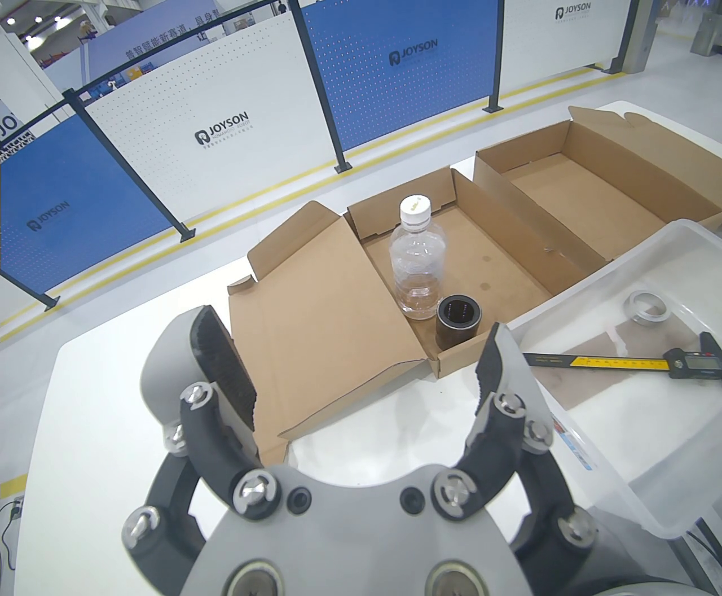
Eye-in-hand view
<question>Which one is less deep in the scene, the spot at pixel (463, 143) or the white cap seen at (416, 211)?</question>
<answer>the white cap seen at (416, 211)</answer>
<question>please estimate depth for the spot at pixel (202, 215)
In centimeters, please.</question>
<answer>228.2 cm</answer>
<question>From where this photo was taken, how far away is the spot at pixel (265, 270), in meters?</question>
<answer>0.505 m</answer>
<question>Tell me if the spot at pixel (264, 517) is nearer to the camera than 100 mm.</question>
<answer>yes</answer>
